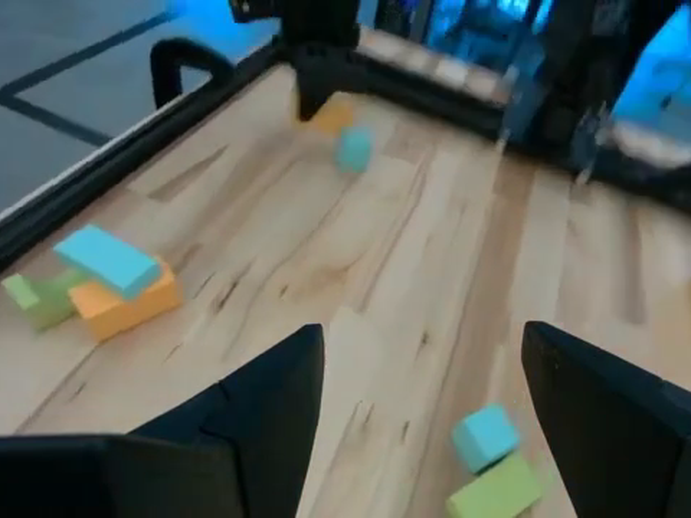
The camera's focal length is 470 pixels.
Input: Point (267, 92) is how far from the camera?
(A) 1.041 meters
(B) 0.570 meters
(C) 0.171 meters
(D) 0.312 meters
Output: (B) 0.570 meters
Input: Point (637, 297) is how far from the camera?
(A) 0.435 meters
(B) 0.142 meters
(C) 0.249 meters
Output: (A) 0.435 meters
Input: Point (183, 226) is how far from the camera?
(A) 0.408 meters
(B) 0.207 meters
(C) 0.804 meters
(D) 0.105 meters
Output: (A) 0.408 meters
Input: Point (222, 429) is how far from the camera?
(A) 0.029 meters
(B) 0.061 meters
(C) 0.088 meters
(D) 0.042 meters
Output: (B) 0.061 meters
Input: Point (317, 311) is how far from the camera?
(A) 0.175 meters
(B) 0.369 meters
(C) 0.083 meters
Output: (B) 0.369 meters
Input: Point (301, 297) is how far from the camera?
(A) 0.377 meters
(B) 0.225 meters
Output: (A) 0.377 meters
